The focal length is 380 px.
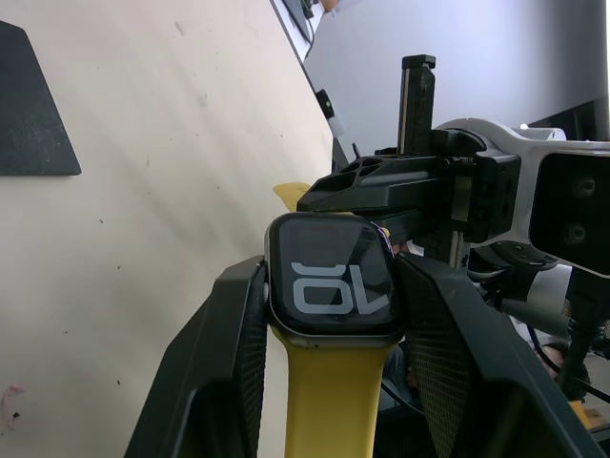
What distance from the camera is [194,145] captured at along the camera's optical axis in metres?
0.227

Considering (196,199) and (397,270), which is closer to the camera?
(397,270)

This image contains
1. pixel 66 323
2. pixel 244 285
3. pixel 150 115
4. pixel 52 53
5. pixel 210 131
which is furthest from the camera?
pixel 210 131

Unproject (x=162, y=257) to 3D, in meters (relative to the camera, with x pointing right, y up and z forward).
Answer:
(-0.066, -0.014, 0.174)

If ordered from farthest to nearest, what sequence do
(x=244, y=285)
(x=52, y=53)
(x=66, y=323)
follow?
(x=52, y=53), (x=66, y=323), (x=244, y=285)

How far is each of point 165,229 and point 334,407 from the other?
0.415 feet

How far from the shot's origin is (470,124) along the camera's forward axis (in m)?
0.177

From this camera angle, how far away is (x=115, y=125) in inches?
6.70

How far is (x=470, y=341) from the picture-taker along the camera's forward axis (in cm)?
6.1

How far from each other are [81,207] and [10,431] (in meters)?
0.077

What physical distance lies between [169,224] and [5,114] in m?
0.079

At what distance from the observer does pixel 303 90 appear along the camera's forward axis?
1.834ft

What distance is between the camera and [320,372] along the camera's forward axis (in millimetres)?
86

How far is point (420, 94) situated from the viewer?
0.156 metres

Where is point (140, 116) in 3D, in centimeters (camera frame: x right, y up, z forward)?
(-8.3, 5.6, 18.8)

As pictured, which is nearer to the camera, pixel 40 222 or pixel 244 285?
pixel 244 285

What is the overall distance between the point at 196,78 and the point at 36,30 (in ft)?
0.382

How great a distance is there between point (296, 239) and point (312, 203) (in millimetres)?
23

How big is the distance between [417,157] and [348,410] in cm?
9.4

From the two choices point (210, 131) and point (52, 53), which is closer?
point (52, 53)

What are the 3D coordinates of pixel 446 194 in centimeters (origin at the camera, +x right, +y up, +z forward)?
(5.9, 1.4, 15.6)

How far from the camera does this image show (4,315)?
0.105m

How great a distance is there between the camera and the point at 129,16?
0.209 meters
